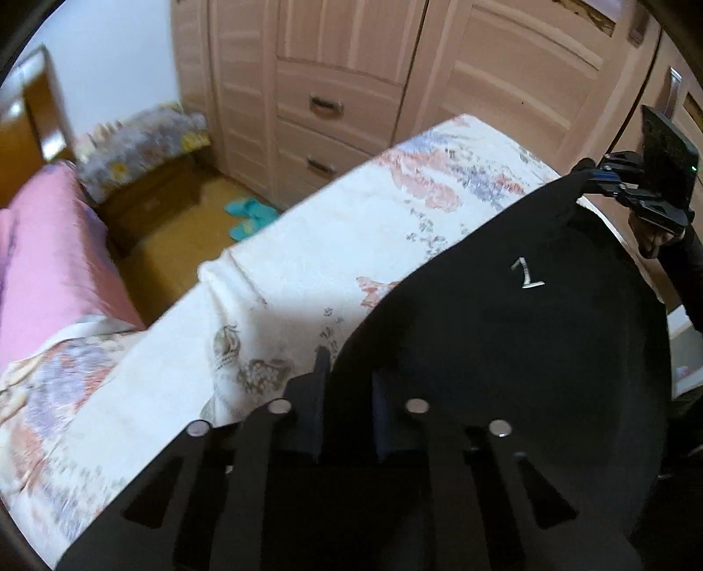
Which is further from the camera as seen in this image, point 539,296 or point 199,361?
point 539,296

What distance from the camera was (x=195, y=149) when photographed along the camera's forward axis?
0.858 meters

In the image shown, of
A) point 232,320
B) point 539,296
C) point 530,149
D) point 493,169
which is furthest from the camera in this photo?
point 530,149

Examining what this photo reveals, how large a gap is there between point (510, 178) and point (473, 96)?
21.8 cm

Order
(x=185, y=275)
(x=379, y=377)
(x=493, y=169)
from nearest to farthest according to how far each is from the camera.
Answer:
(x=379, y=377)
(x=493, y=169)
(x=185, y=275)

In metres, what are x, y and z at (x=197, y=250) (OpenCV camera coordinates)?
(-0.606, -0.156, 0.948)

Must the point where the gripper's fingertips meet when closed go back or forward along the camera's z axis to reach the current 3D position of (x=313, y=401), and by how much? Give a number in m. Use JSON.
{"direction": "back", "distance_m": 0.047}

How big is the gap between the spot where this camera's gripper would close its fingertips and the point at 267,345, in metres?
0.048

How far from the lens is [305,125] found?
0.655 m

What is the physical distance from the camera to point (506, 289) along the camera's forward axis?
0.175 m

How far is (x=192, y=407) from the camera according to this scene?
0.396 ft

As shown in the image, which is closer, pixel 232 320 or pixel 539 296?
pixel 232 320

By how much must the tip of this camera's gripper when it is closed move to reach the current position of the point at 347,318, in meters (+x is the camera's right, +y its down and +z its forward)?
(-0.002, -0.017, 0.036)

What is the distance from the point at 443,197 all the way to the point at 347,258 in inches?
4.91

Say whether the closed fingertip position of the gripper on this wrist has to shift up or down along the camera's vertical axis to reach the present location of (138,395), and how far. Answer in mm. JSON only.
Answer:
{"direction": "down", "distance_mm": 29}

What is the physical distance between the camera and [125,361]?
0.128 metres

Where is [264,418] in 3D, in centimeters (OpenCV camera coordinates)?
(-2.5, 3.8, 7.1)

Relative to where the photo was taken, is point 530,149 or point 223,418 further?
point 530,149

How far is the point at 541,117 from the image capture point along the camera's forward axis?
0.311 meters

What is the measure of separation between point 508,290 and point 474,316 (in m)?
0.040

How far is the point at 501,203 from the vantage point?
257mm

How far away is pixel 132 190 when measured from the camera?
29.67 inches

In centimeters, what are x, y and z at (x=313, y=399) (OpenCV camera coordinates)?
(-1.2, 3.6, 8.5)

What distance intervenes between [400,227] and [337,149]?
22.03 inches

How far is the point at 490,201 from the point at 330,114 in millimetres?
520

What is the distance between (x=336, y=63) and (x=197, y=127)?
2.172ft

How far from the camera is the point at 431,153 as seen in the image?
281mm
